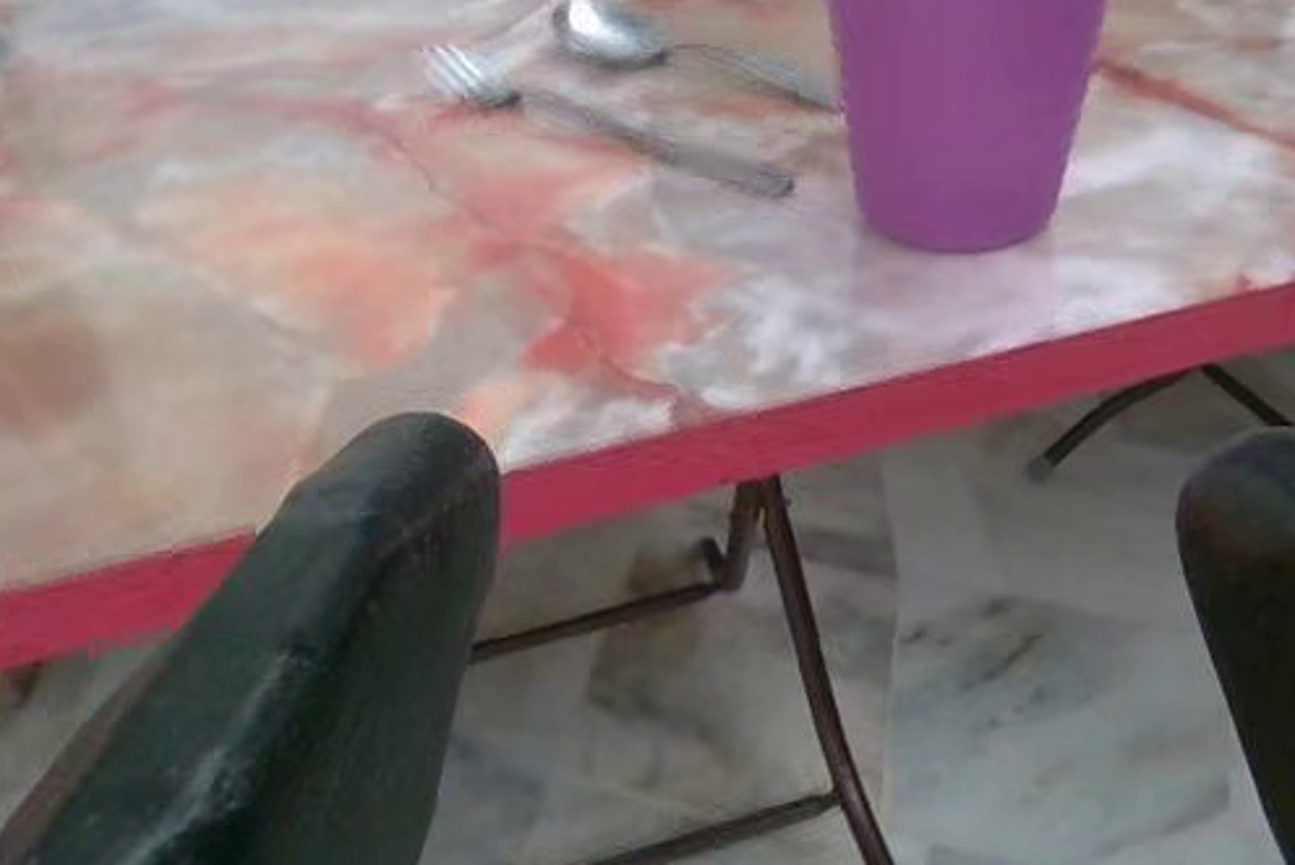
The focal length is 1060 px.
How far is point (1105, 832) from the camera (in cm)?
89.6
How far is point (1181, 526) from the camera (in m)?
0.10
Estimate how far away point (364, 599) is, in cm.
7.0
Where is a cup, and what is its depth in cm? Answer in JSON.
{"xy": [967, 58], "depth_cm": 24.0}
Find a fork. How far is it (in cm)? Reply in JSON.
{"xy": [588, 108], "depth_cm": 38.8}
